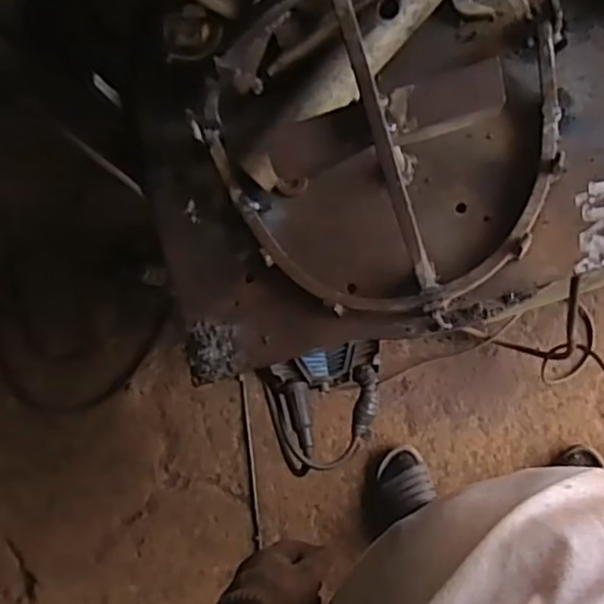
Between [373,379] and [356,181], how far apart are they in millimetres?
459

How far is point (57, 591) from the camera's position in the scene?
4.042 ft

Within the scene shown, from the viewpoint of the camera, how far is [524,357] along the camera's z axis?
3.785ft

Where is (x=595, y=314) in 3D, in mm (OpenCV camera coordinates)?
(538, 22, 1142)

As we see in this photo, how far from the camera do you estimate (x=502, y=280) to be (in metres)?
0.443

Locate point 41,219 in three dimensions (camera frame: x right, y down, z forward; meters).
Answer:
(-0.498, -0.148, 1.365)

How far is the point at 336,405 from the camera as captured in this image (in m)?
1.223

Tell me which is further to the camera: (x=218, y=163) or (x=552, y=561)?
(x=218, y=163)

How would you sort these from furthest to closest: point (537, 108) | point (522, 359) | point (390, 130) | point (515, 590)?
1. point (522, 359)
2. point (537, 108)
3. point (390, 130)
4. point (515, 590)

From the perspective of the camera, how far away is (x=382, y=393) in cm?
120.8

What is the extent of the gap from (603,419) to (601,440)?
0.130 ft

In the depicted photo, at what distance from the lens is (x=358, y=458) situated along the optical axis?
46.81 inches

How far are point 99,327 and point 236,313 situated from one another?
0.895m

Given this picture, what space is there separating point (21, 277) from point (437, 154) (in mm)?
1114

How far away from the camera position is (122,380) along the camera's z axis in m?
1.296

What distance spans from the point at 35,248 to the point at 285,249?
1024 mm

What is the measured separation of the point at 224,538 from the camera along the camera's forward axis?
121.0 centimetres

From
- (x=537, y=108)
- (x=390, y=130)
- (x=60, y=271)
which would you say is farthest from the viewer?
(x=60, y=271)

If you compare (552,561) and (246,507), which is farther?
(246,507)

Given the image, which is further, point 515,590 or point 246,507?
point 246,507

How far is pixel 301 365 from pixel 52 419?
0.689 metres

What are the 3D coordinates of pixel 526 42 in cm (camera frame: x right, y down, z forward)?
(15.8, -17.7, 47.0)

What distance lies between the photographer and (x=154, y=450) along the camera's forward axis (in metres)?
1.271
